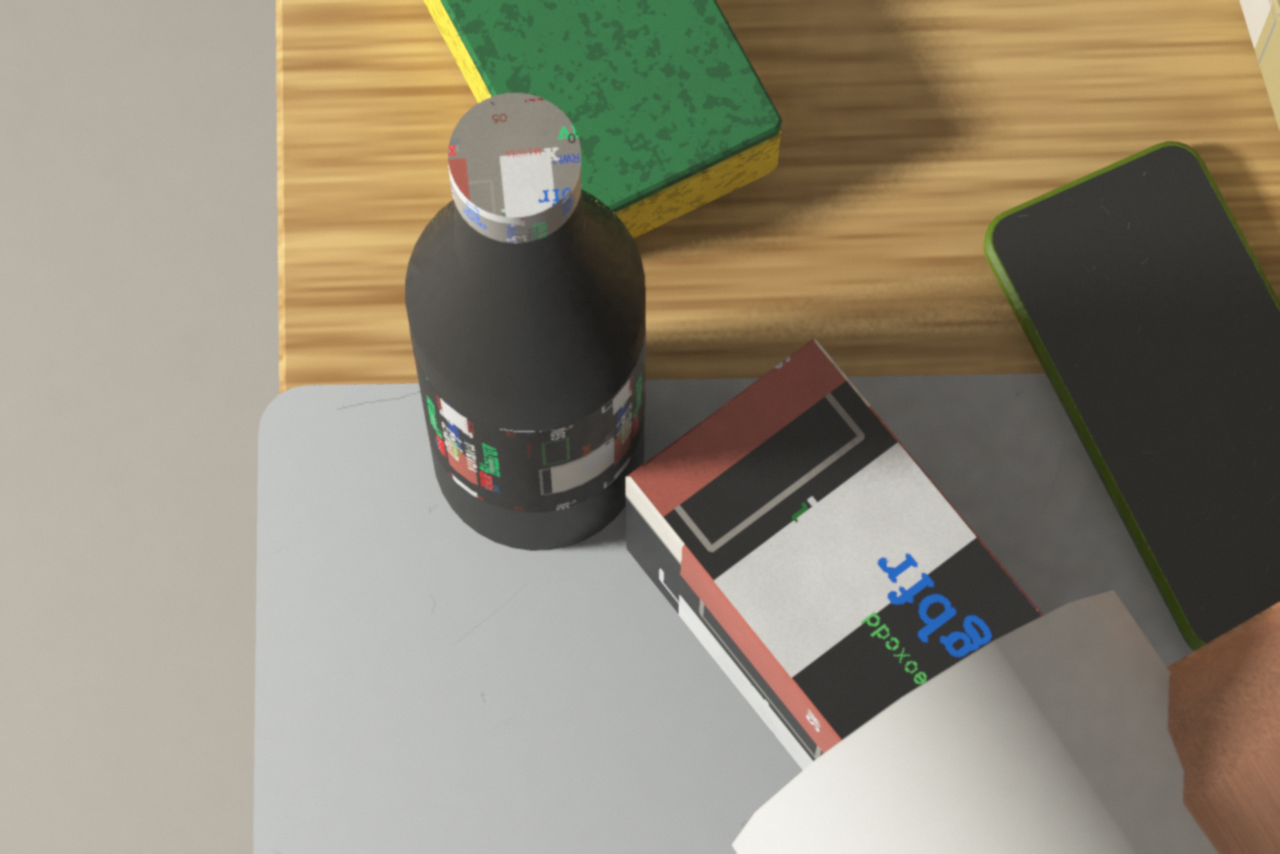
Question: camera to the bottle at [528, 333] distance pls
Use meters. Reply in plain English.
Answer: 0.927 m from the camera.

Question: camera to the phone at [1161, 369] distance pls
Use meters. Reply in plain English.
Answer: 1.089 m from the camera.

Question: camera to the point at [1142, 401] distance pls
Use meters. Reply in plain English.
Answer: 1.086 m from the camera.

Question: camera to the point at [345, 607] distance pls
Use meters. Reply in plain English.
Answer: 1.077 m from the camera.

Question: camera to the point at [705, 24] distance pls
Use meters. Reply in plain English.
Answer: 1.091 m from the camera.

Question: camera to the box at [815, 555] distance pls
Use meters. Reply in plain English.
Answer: 1.005 m from the camera.

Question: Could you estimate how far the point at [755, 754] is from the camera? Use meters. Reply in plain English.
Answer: The point at [755, 754] sits about 1.065 m away.

